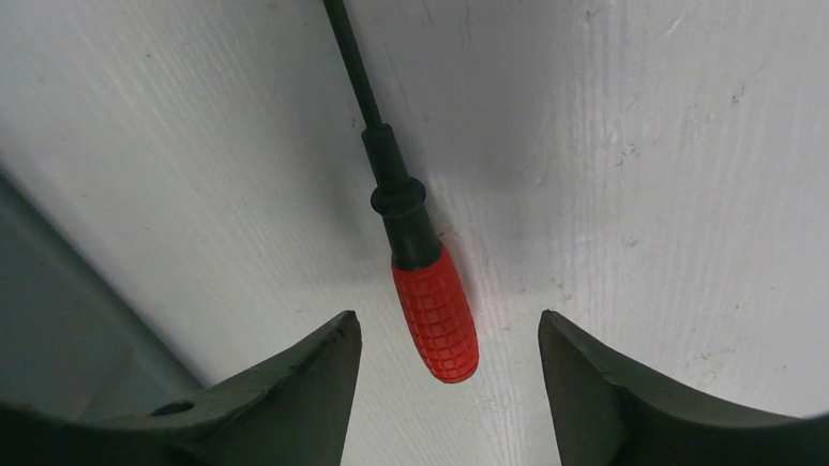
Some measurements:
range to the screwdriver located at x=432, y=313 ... 15.1 centimetres
